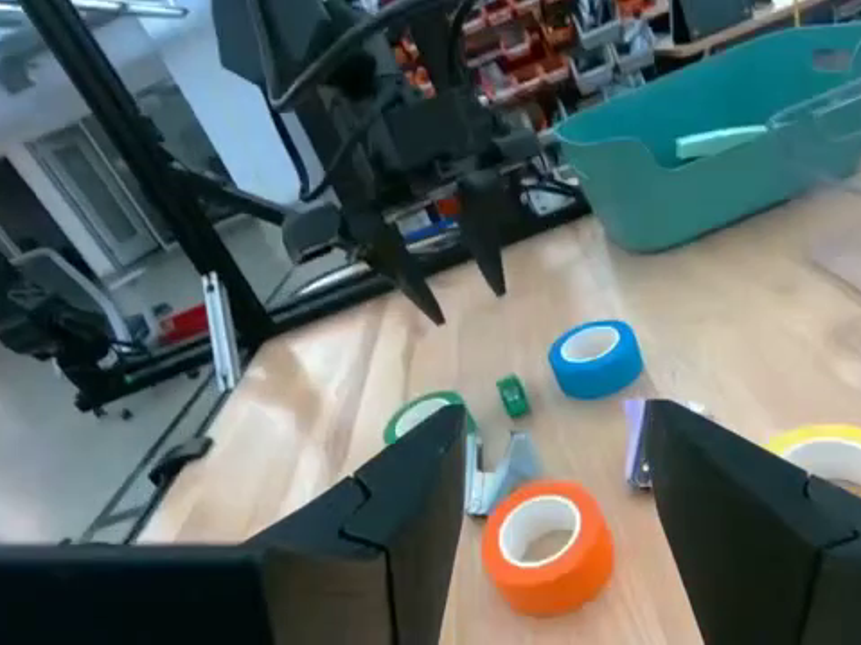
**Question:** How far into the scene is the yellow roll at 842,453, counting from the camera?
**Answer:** around 26.0 cm

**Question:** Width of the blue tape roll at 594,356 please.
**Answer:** around 6.0 cm

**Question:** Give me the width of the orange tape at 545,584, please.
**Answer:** around 5.9 cm

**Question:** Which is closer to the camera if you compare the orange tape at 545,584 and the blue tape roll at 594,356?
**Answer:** the orange tape

